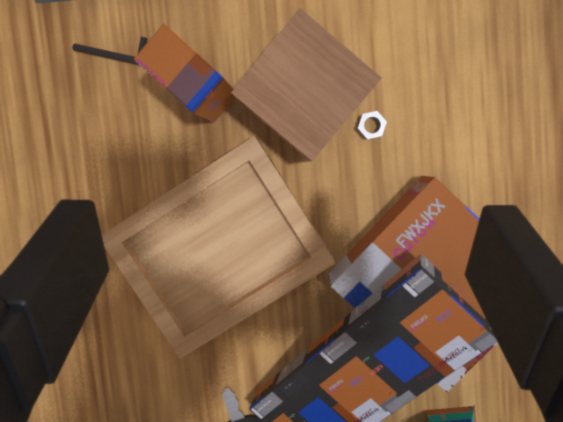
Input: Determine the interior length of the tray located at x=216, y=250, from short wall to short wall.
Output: Roughly 3 inches
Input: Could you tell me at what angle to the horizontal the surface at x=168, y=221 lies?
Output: Roughly 0°
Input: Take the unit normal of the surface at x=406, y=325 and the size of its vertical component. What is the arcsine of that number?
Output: Roughly 72°
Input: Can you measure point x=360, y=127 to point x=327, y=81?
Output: Roughly 2 inches
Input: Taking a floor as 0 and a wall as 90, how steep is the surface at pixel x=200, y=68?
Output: Roughly 0°
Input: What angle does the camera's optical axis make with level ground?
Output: Roughly 84°
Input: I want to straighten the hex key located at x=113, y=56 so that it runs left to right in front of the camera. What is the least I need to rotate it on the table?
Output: Roughly 13°
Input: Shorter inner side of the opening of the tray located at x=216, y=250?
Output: Roughly 2 inches
